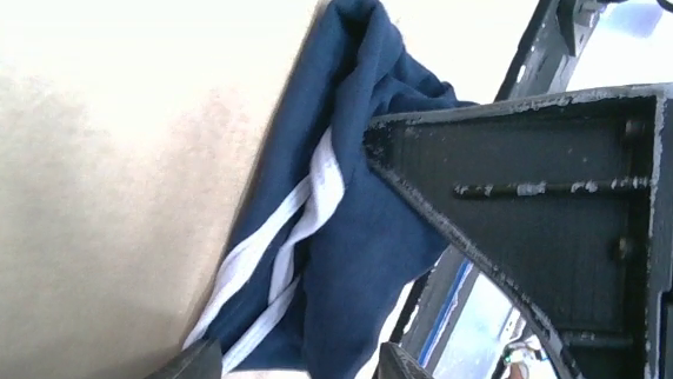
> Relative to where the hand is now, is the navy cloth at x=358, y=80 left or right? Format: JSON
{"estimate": "right"}
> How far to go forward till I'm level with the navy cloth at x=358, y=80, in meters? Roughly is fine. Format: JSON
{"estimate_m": 0.05}
